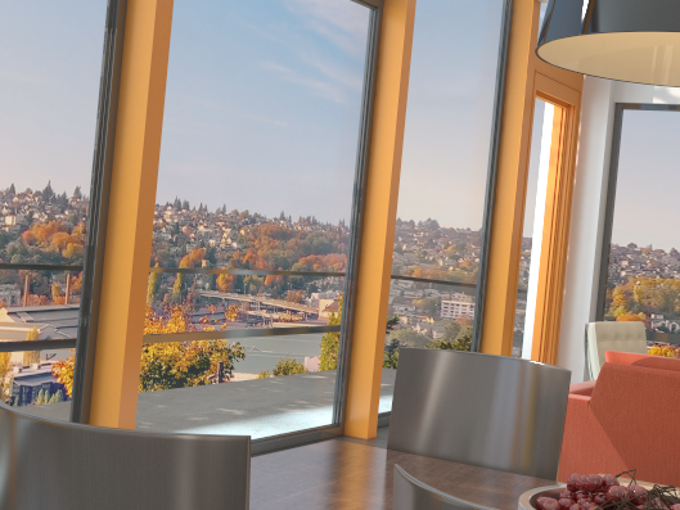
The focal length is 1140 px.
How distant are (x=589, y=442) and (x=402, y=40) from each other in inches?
121

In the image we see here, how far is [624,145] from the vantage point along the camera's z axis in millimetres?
9703

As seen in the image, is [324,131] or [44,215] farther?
[324,131]

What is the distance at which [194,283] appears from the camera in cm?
574

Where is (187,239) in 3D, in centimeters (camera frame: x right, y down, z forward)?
(-74, -8, 565)

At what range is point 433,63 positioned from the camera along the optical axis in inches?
303

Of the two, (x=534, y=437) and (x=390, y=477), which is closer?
(x=390, y=477)

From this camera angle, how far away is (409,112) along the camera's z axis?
745 cm

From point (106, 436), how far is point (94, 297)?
12.0ft

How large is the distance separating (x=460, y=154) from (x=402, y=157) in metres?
0.87

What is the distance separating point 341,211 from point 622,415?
8.63 feet

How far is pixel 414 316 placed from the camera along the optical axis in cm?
778

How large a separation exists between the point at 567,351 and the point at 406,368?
6.99 metres

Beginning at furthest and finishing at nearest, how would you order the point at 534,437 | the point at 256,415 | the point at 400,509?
the point at 256,415, the point at 534,437, the point at 400,509

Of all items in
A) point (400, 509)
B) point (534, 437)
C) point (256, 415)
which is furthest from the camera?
point (256, 415)

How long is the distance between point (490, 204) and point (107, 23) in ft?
13.9

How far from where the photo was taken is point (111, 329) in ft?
16.7

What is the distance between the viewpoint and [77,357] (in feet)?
16.7

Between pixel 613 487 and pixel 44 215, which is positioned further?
pixel 44 215

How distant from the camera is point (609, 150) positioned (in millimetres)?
9705

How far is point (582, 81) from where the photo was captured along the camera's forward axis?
9.64 meters

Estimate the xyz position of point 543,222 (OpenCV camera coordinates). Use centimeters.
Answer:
(169, -27, 941)

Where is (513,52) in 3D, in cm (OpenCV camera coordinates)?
(133, -156, 864)
